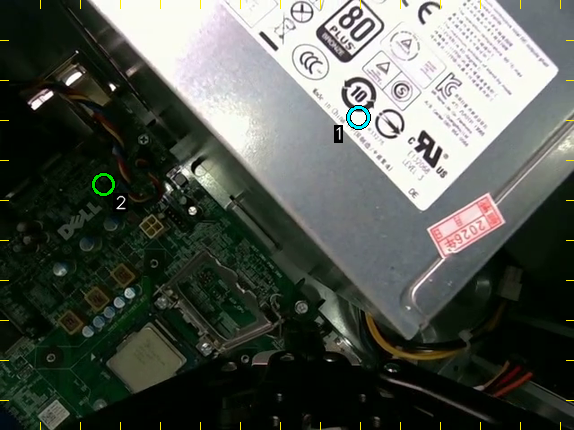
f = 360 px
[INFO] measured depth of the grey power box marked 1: 6.9 cm.
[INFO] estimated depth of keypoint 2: 20.3 cm.
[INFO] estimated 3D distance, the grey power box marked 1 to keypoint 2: 17.9 cm.
